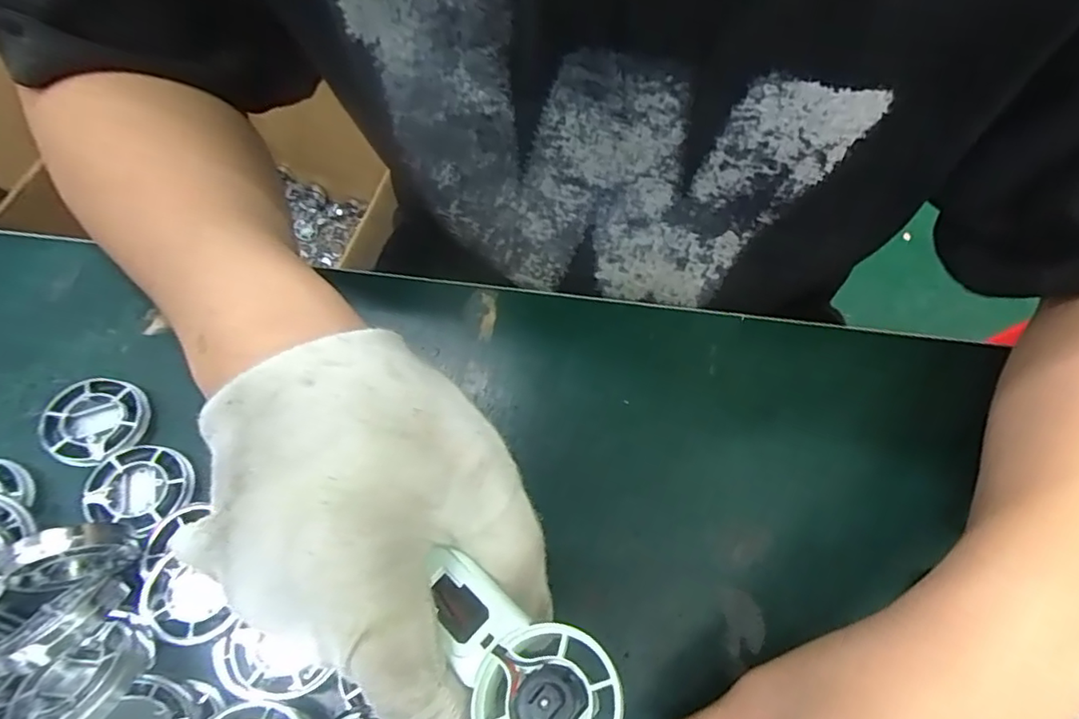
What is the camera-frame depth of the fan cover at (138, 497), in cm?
24.3
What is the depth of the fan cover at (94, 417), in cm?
25.1
